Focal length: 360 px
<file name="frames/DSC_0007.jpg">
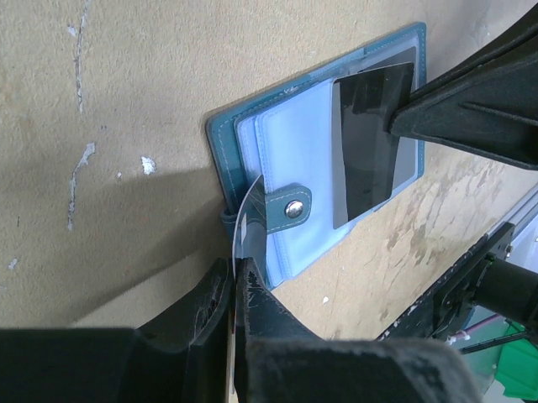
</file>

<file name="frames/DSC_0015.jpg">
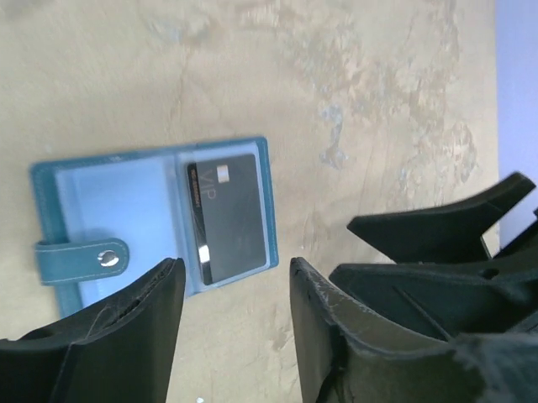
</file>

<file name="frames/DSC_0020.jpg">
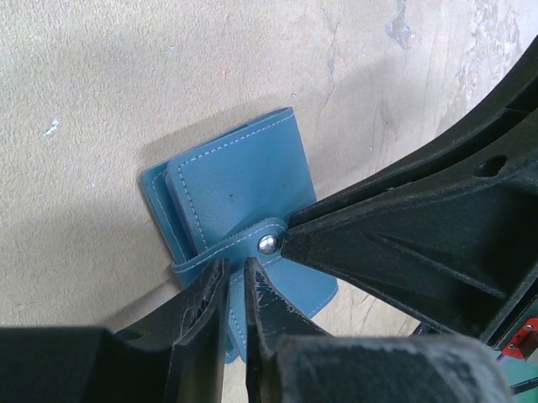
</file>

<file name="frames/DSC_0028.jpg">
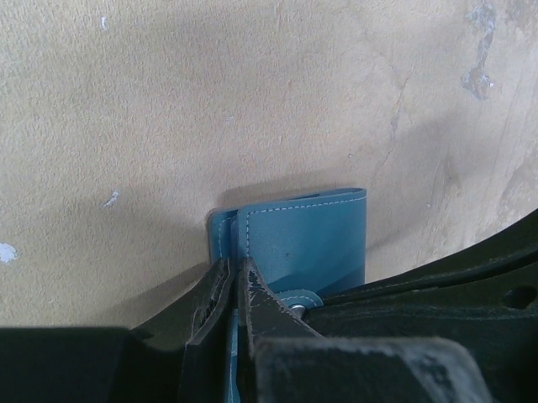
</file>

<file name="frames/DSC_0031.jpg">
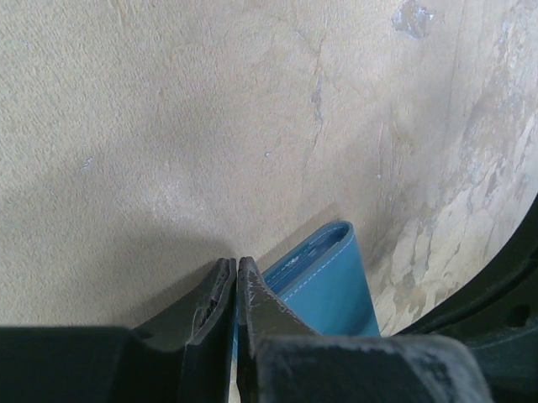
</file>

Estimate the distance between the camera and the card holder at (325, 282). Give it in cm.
~17.3 cm.
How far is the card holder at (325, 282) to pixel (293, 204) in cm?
~4.0 cm.
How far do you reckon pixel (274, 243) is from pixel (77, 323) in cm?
~8.5 cm.
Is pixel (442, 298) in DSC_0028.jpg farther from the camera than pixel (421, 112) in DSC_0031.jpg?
No.
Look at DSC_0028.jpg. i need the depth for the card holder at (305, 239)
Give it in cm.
~16.2 cm.
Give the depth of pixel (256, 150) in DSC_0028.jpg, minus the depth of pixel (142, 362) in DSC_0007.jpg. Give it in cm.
12.2 cm.
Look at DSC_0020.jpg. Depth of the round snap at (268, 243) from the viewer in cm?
~15.8 cm.
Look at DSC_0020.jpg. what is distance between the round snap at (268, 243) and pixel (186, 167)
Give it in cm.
~4.9 cm.
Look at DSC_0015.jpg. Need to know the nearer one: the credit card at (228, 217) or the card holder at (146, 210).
The card holder.
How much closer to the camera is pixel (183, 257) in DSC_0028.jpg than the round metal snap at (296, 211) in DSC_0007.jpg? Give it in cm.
3.0 cm.
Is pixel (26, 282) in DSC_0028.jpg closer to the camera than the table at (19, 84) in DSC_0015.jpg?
Yes.
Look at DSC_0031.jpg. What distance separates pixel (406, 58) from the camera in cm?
~20.0 cm.
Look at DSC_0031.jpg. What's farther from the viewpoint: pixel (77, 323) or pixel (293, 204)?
Pixel (293, 204).
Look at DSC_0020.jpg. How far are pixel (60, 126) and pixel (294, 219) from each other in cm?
~9.7 cm.
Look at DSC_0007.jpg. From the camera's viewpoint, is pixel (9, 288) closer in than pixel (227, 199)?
Yes.
